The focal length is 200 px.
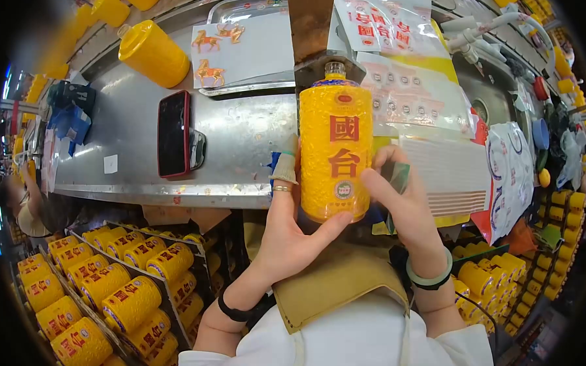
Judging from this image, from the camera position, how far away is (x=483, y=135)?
296mm

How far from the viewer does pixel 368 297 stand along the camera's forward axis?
7.58 inches

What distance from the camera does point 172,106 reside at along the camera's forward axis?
1.083 ft

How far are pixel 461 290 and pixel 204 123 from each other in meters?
0.807

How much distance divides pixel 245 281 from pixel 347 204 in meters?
0.161

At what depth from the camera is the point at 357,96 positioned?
18.5 cm

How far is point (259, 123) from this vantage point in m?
0.335

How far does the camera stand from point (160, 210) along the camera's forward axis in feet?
2.041

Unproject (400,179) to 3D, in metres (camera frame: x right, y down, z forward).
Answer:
(0.120, -0.003, 0.201)

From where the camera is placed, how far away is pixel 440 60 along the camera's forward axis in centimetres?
29.2

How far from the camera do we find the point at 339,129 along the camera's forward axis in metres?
0.191

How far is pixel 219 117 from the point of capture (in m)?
0.339

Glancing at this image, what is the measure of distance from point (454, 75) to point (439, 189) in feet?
0.879

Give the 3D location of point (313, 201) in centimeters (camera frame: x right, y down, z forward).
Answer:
(2.3, 2.0, 22.4)

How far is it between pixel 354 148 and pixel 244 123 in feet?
0.709

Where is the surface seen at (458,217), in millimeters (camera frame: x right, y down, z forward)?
(340, 75, 305)
